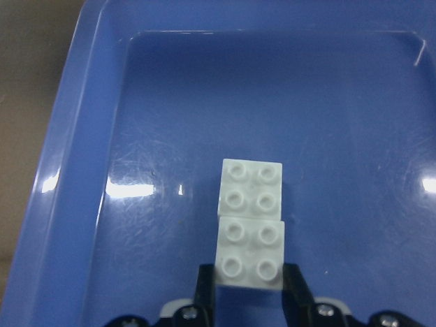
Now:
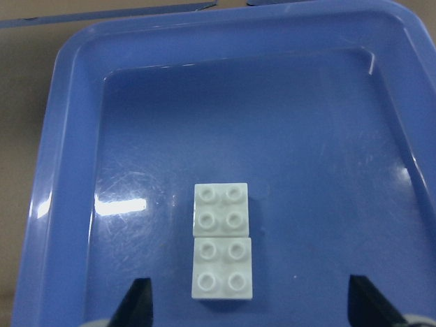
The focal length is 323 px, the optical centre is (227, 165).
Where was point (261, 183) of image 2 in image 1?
[294, 166]
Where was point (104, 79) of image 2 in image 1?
[130, 39]
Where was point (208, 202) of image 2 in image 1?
[237, 180]
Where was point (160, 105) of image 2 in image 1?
[188, 72]
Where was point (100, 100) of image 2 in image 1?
[123, 61]
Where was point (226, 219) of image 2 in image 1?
[256, 200]
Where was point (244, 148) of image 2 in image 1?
[278, 127]
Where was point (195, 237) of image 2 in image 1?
[220, 216]
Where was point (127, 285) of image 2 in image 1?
[138, 262]
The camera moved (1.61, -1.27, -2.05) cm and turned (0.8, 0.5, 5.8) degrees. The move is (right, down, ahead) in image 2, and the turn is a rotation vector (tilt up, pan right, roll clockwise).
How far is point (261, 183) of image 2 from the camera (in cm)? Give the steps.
Match in image 1: (294, 166)
Lens distortion: small
Without the rotation = (294, 166) rotated by (-0.8, -0.5, -5.8) degrees = (291, 164)
Parallax in x = 291 − 261 = 30 px
Pixels from centre = 291 − 227 = 64 px
Depth = (focal length × move right − pixels from centre × move ahead) / parallax = (323 × 1.61 − 64 × (-2.05)) / 30 = (520.03 − (-131.2)) / 30 = 651.23 / 30 = 21.7 cm
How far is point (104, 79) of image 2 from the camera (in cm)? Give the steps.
Match in image 1: (130, 39)
Lens distortion: small
Without the rotation = (130, 39) rotated by (-0.8, -0.5, -5.8) degrees = (115, 54)
Parallax in y = 54 − 79 = -25 px
Pixels from centre = 54 − 165 = -111 px
Depth = (focal length × move down − pixels from centre × move ahead) / parallax = (323 × (-1.27) − (-111) × (-2.05)) / (-25) = (-410.21 − 227.55) / (-25) = -637.76 / (-25) = 25.5 cm
